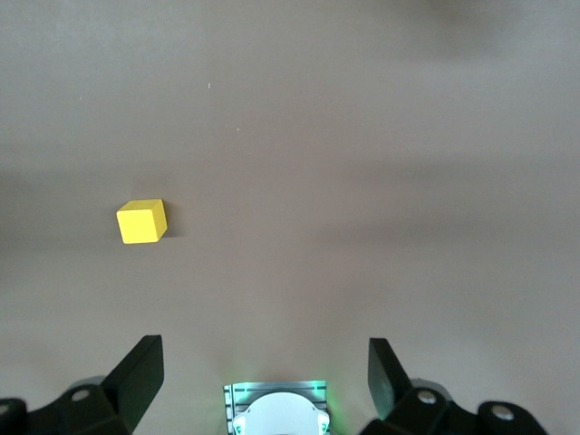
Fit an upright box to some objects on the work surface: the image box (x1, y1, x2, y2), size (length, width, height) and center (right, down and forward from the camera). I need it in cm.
yellow cube: [117, 199, 168, 244], [5.6, 5.2, 5.5], [-20.3, 0.0, 50.1] cm

